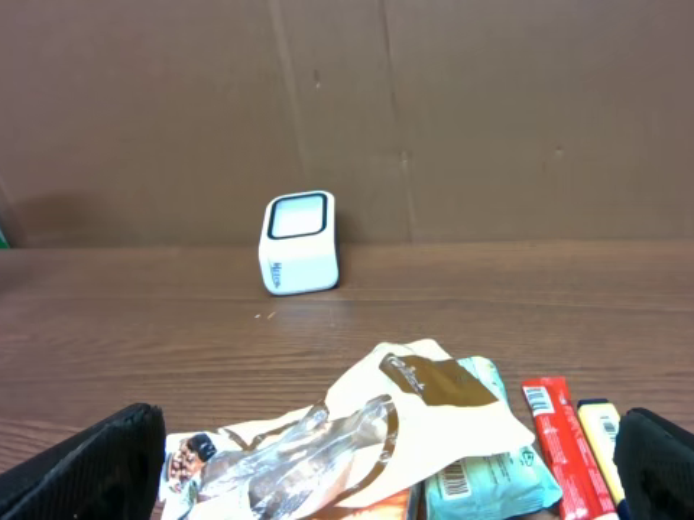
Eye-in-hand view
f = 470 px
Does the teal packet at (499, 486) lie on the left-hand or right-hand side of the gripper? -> Right
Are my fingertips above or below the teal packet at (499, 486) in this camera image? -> Above
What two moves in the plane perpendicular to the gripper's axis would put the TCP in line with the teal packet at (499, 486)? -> Right 6.0 centimeters, then down 15.8 centimeters
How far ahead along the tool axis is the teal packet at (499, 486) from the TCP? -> 11.7 centimeters
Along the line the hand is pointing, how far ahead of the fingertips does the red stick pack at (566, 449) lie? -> 14.9 centimeters
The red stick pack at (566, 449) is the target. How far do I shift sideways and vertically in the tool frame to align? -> Right 10.9 centimeters, then down 16.4 centimeters
